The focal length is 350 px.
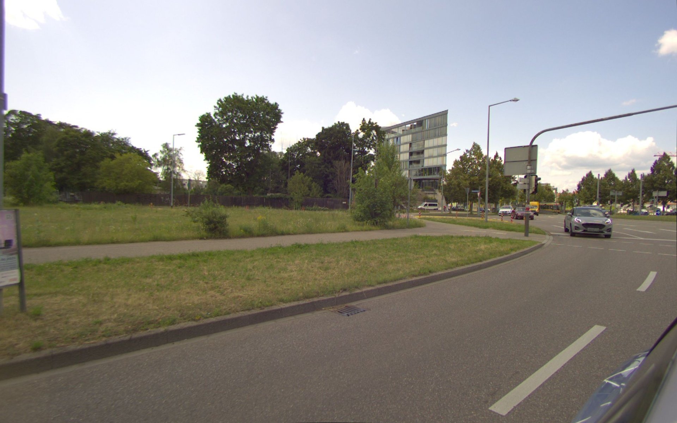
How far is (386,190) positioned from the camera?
781 inches

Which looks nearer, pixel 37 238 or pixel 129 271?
pixel 129 271

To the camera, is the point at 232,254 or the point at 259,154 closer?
the point at 232,254

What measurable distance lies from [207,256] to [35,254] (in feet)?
12.6

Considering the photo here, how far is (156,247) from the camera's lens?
9.79 metres

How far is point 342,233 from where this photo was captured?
1554 centimetres

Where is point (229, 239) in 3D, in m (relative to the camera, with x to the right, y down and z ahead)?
(-3.63, 1.07, 12.10)

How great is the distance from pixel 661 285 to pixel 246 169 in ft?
204

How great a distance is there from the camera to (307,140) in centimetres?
7545

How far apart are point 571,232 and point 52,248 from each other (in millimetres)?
23688

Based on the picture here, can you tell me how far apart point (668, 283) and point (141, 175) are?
65.0m

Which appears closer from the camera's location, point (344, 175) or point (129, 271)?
point (129, 271)

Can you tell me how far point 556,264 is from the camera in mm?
9398

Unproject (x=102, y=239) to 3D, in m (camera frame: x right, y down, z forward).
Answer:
(-6.85, 0.92, 10.33)

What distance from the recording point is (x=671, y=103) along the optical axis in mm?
14553

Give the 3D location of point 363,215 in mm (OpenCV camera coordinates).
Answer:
(1593, 403, 18792)

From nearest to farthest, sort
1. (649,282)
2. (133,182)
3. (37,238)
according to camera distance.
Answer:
1. (649,282)
2. (37,238)
3. (133,182)

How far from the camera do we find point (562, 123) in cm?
1704

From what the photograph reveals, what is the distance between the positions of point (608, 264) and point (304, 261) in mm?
8109

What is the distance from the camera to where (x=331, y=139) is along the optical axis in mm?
60216

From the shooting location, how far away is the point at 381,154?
1131 inches

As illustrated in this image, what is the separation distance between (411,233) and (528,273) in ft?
28.5

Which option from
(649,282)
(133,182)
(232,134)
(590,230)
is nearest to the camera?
(649,282)
